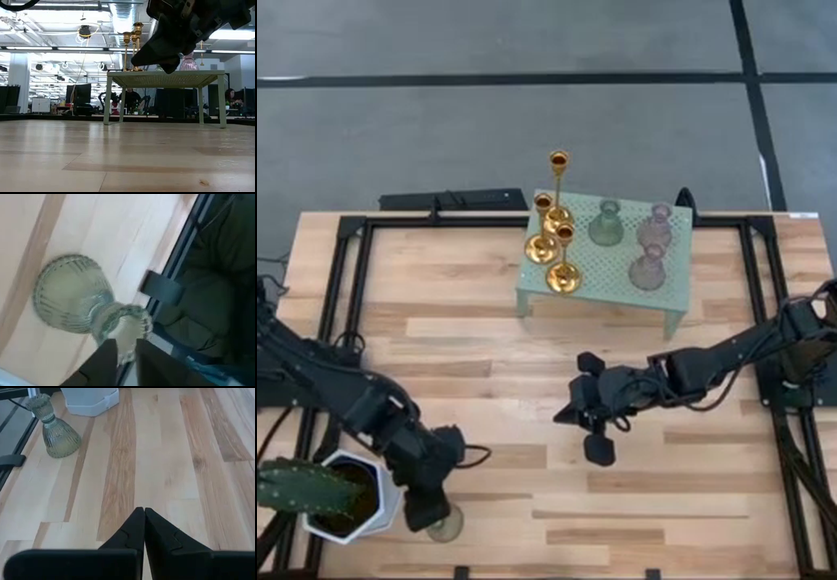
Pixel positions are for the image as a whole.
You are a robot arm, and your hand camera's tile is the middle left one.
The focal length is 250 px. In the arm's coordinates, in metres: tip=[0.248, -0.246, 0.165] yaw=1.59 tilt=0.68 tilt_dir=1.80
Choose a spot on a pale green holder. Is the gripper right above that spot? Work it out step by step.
Pale green holder: pixel (75, 305)
Going straight down, the gripper lands at: (22, 305)
Error right in the picture ≈ 0.025 m
Error up in the picture ≈ 0.005 m
Picture right, in the arm's axes = (cos(yaw), sin(yaw)) = (cos(1.59), sin(1.59)) = (-0.019, 1.000)
Picture up, in the arm's axes = (-sin(yaw), cos(yaw)) = (-1.000, -0.019)
Move = error right · picture right + error up · picture up = 0.025 · (-0.019, 1.000) + 0.005 · (-1.000, -0.019) = (-0.005, 0.025) m
Goal = tip + move = (0.248, -0.246) + (-0.005, 0.025) = (0.243, -0.221) m
Length of the move = √((-0.005)² + 0.025²) = 0.025 m
Lined up (within 0.02 m)? 0.025 ≥ 0.02, so no
